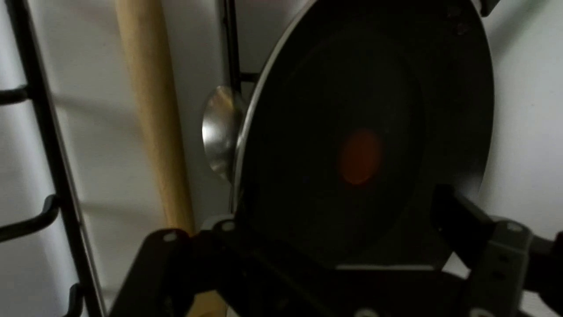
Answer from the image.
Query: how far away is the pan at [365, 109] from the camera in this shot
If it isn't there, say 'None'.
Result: 254 mm
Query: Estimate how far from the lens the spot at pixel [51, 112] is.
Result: 165 mm
